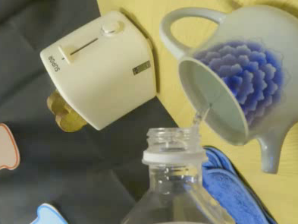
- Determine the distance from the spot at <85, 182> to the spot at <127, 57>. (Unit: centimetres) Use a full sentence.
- The segment joining the spot at <85, 182> and the spot at <127, 57> has a length of 36.5 cm.
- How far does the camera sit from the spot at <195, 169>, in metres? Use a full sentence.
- The spot at <195, 169> sits 0.111 m from the camera.
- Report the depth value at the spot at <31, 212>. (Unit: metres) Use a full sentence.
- The depth of the spot at <31, 212> is 0.527 m.
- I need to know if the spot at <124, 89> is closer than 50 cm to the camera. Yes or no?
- yes
